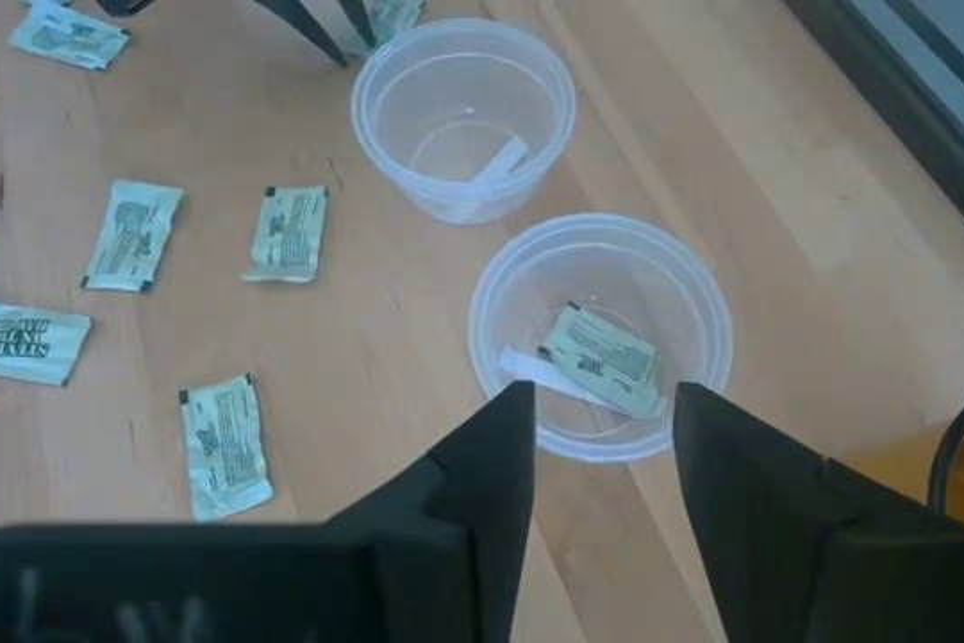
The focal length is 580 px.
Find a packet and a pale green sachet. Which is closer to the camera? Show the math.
Packet: at (143, 204), depth ≈ 30.2 cm
Pale green sachet: at (29, 338), depth ≈ 26.9 cm
Comparison: 26.9 < 30.2
Closer to the camera: pale green sachet
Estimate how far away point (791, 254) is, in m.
0.31
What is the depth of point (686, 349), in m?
0.26
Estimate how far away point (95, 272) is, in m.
0.28
